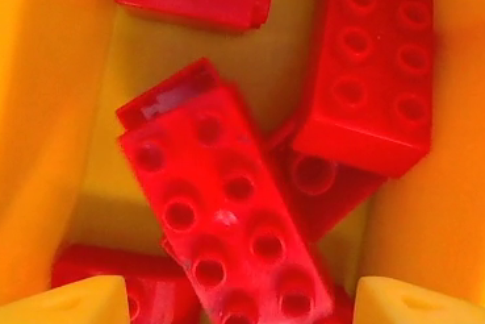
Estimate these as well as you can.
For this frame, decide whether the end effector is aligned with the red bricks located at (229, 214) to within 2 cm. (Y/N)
Y.
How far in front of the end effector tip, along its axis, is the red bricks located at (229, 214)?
4 cm.
